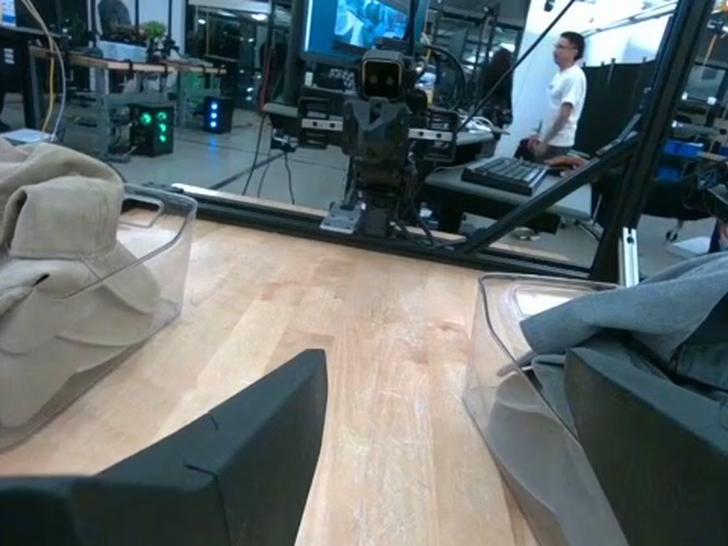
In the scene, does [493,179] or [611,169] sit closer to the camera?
[611,169]

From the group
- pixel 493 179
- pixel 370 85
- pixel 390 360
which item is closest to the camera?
pixel 390 360

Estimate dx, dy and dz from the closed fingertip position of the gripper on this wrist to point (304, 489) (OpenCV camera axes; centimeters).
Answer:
(-2.8, 2.0, -1.7)

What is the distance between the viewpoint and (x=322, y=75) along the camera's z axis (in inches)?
47.57

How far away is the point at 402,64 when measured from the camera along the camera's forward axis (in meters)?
0.56

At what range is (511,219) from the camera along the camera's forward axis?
0.73m

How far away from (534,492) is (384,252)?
490 millimetres

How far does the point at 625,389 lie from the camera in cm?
7.9

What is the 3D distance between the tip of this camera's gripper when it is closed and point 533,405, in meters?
0.20

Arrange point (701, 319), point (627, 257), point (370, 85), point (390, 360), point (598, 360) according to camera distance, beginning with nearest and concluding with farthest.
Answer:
point (598, 360) → point (701, 319) → point (390, 360) → point (370, 85) → point (627, 257)

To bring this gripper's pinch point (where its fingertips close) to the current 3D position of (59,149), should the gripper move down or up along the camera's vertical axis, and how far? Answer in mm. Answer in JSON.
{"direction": "up", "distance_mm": 112}

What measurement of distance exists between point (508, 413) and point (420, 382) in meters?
0.13

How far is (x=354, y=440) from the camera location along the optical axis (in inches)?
14.24

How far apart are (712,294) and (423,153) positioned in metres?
0.39

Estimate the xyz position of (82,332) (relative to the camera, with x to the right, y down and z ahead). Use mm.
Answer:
(-191, 41, 345)

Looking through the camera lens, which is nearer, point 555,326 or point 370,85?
point 555,326

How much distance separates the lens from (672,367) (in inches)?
10.80

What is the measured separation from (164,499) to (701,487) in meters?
0.07

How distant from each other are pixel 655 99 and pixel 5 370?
0.77 m

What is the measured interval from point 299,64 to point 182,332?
2.930 ft

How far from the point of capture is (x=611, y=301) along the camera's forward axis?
0.28 metres

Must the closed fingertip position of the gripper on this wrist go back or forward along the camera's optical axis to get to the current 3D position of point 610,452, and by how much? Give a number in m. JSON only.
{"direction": "back", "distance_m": 0.024}

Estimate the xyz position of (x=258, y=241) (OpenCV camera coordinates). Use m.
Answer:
(-0.150, -0.044, 0.717)

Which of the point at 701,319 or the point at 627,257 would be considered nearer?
the point at 701,319

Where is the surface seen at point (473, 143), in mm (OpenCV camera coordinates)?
(296, -347, 1302)

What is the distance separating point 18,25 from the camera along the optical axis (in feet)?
12.19

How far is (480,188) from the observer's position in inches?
42.10
